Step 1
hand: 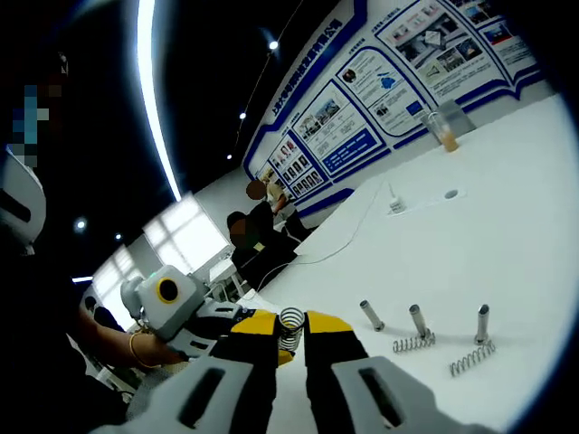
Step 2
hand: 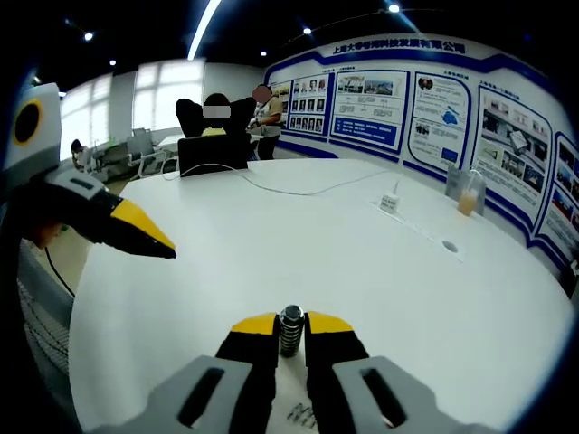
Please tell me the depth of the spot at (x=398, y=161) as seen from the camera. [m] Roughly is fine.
1.9 m.
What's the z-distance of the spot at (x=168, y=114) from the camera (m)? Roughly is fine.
3.1 m.
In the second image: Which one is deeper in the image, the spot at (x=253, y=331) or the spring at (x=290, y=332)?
The spring at (x=290, y=332).
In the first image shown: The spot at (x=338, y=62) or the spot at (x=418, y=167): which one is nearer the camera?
The spot at (x=418, y=167).
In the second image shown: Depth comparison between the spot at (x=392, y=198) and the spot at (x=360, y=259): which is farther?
The spot at (x=392, y=198).
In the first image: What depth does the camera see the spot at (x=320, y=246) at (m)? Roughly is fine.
0.7 m.
